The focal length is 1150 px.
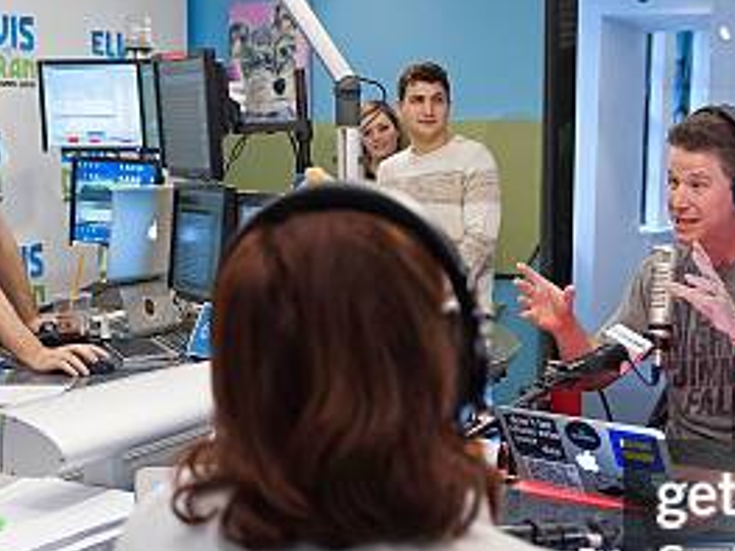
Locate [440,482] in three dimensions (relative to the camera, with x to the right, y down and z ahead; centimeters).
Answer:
(5, 15, 84)

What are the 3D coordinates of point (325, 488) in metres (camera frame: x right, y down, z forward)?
(-0.03, 0.15, 0.83)

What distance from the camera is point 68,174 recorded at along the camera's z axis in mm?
5212

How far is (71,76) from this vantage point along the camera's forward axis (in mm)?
4690

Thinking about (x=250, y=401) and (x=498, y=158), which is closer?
(x=250, y=401)

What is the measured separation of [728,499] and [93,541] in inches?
37.9

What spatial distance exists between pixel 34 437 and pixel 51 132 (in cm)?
332

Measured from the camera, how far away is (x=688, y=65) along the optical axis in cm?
651

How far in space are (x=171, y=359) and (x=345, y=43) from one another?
8.91 ft

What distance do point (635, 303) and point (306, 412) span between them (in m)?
1.73

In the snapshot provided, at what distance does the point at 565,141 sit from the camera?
16.6ft

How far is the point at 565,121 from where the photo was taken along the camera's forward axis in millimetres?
5022

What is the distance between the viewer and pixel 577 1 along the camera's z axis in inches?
195

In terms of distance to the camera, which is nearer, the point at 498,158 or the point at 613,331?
the point at 613,331

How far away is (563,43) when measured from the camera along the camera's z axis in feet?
16.2

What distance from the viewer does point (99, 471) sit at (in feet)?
6.17

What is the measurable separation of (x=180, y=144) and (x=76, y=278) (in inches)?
63.9

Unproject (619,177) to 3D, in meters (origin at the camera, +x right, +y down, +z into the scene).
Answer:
(1.37, -0.53, 6.18)

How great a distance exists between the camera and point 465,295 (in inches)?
36.6

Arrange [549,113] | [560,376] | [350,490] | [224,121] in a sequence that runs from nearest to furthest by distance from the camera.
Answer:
[350,490], [560,376], [224,121], [549,113]

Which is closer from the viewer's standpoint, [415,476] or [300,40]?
[415,476]

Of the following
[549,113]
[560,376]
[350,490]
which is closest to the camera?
[350,490]

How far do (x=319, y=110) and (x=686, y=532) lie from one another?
4.15m
